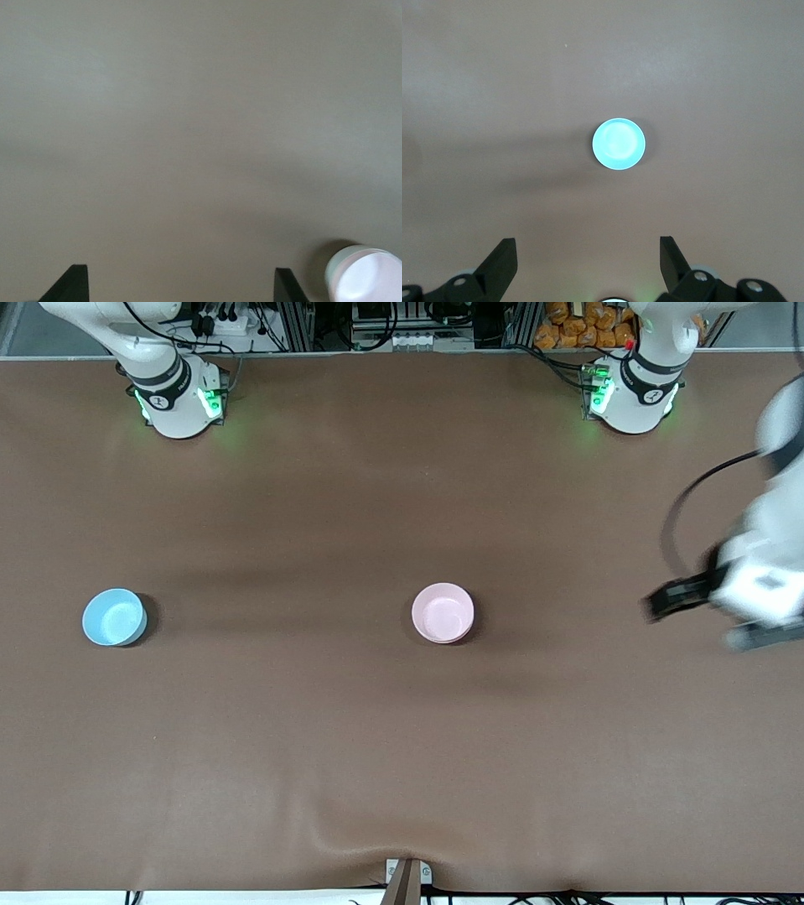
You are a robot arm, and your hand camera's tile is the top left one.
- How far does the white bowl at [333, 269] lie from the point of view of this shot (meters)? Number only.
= 0.502
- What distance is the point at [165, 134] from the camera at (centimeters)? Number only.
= 50.6
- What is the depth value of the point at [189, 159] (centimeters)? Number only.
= 51.1
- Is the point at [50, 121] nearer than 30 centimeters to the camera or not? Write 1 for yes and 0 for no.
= 0
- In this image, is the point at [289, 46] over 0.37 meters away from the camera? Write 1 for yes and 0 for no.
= 1
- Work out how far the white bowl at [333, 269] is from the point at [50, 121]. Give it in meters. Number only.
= 0.511
